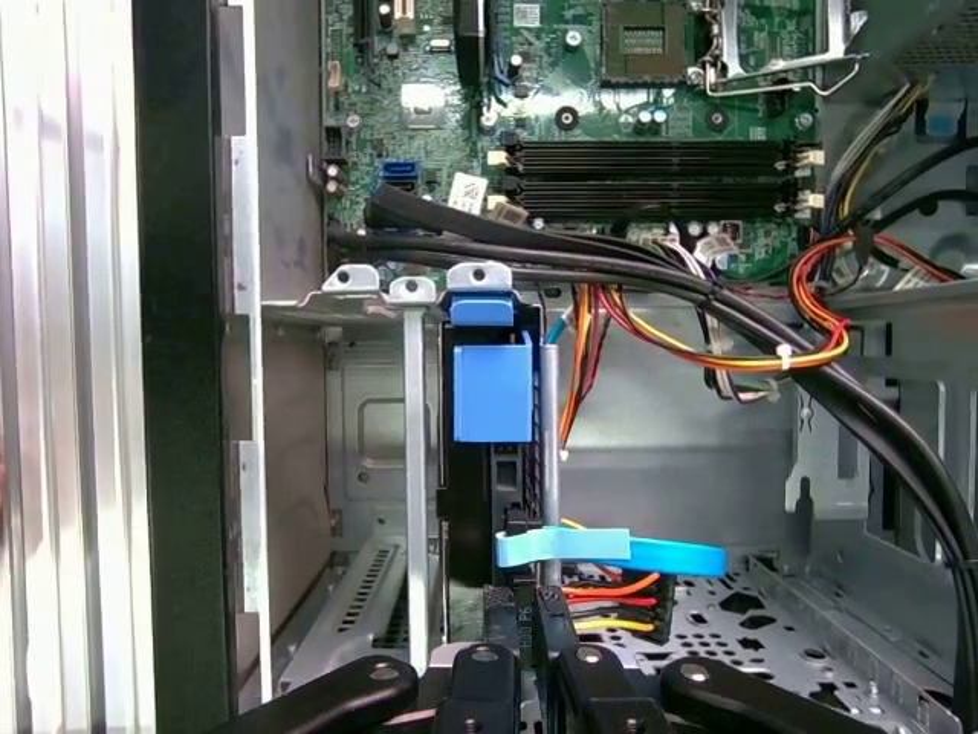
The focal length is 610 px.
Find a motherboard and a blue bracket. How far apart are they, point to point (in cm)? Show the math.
Motherboard: at (561, 110), depth ≈ 29.6 cm
Blue bracket: at (547, 543), depth ≈ 15.6 cm
Gap in the image plane ≈ 17.4 cm
Depth gap = 29.6 - 15.6 = 14.0 cm
Straight-line distance = √(gap in the image plane² + depth gap²) = √(17.4² + 14.0²) = 22.3 cm
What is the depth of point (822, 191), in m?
0.303
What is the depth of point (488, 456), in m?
0.167
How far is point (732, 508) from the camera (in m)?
0.323
